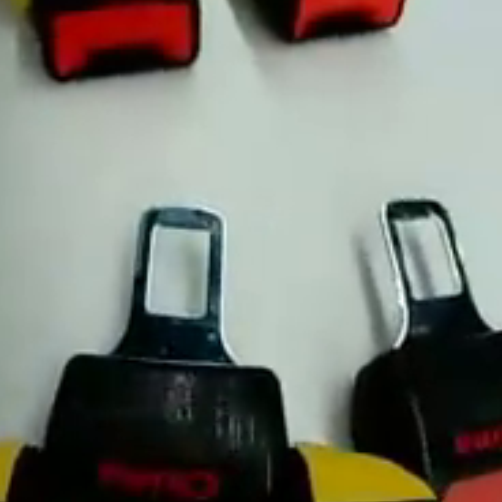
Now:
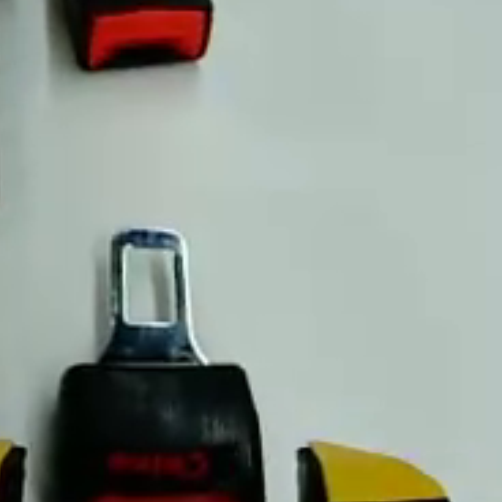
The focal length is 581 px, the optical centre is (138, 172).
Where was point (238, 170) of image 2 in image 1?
[436, 130]
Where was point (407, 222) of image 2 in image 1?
out of view
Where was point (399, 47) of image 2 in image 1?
out of view
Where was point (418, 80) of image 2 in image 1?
out of view
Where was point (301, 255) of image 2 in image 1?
out of view
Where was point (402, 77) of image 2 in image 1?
out of view
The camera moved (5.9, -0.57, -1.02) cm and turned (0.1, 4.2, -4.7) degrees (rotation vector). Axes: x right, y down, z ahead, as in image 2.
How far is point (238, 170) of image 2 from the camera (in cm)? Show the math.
In image 1: (436, 130)
Lens distortion: too large to triangulate
Depth by eye ≈ 21.0 cm
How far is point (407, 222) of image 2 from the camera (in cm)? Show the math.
In image 1: out of view, so can't triangulate
Depth by eye ≈ 20.6 cm
